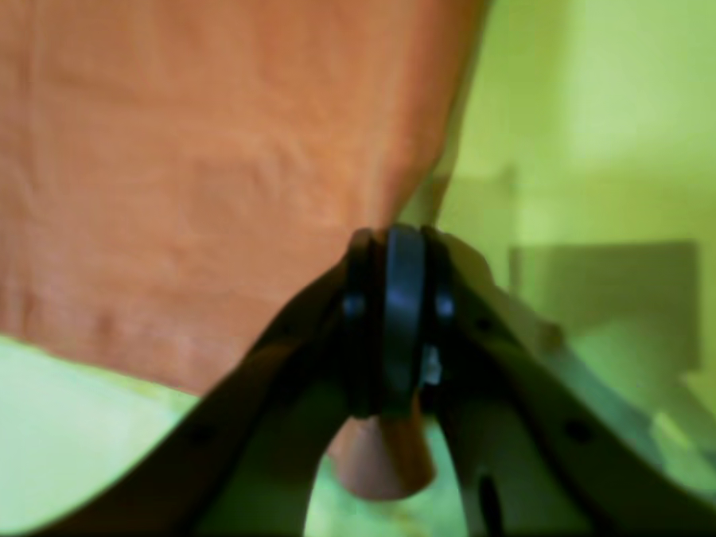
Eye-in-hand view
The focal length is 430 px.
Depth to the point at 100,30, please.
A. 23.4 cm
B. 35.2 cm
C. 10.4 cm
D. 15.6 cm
D
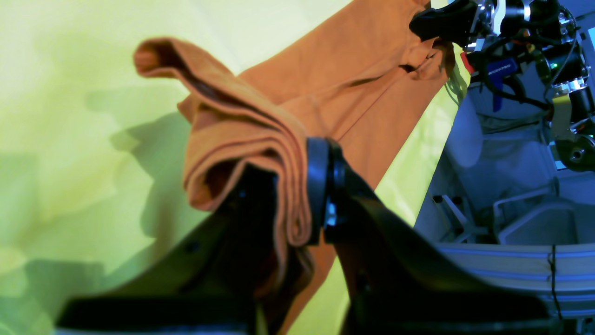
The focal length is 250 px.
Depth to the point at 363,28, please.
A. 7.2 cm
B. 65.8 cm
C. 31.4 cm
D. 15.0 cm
C
